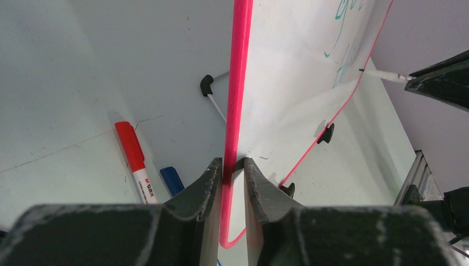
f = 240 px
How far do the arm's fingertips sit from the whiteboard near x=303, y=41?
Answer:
About 8.6 centimeters.
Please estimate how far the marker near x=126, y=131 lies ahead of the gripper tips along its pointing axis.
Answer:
About 4.3 centimeters.
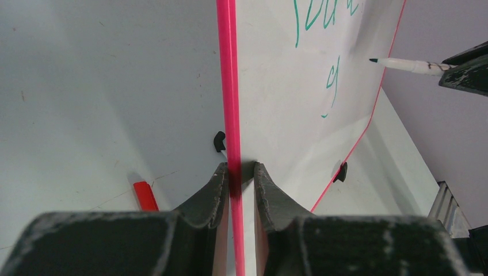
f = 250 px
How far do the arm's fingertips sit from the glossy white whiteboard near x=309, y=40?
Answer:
About 8.9 centimeters.
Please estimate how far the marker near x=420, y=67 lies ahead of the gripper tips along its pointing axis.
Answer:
About 9.3 centimeters.
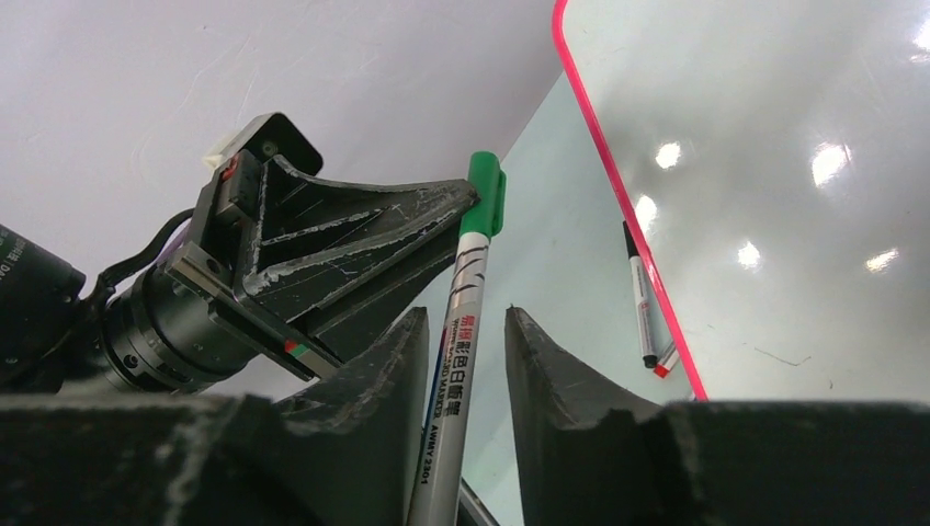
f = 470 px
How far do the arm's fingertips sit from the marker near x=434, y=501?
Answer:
About 5.9 centimeters.
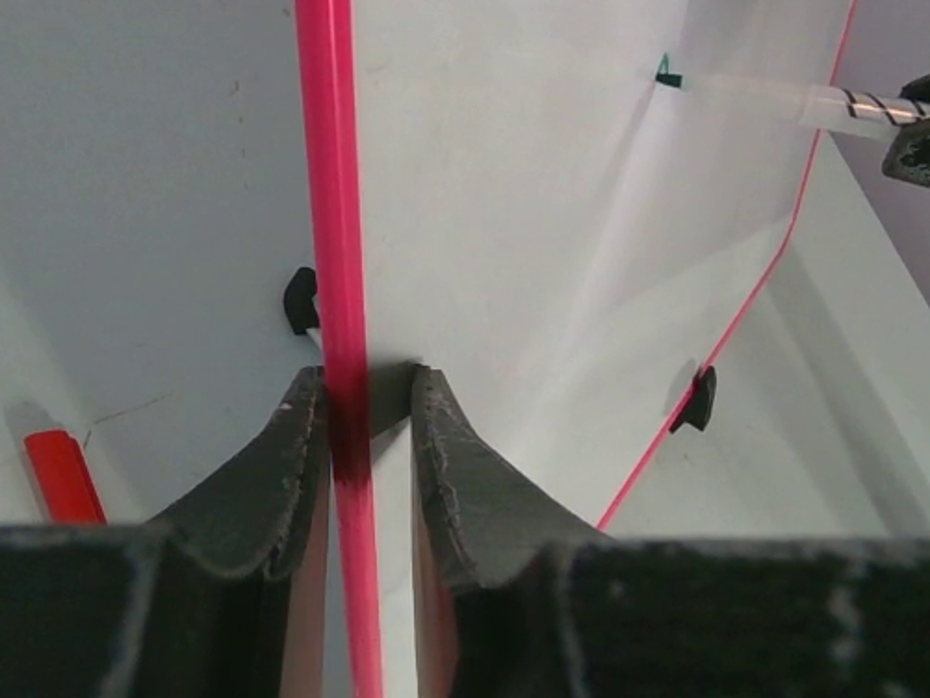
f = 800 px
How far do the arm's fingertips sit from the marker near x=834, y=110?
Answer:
About 13.2 centimeters.
